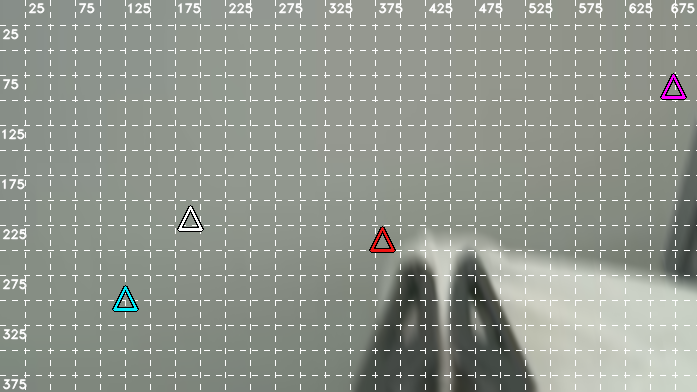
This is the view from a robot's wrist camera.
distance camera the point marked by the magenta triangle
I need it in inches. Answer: 15.8
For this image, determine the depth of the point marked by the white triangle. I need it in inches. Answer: 15.9
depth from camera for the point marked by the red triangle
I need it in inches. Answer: 17.2
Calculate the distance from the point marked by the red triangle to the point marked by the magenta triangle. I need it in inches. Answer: 10.7
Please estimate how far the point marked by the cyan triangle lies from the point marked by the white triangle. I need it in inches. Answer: 3.4
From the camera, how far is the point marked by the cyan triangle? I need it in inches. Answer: 16.9
